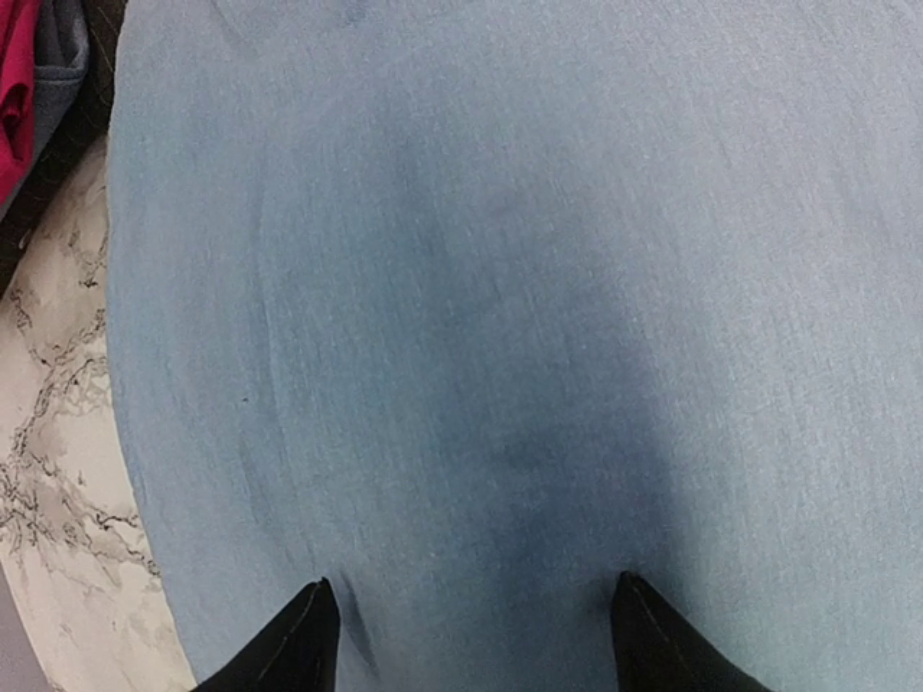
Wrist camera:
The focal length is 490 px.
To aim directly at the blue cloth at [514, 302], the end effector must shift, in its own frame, up.
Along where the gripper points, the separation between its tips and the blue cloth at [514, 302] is 0.037 meters.
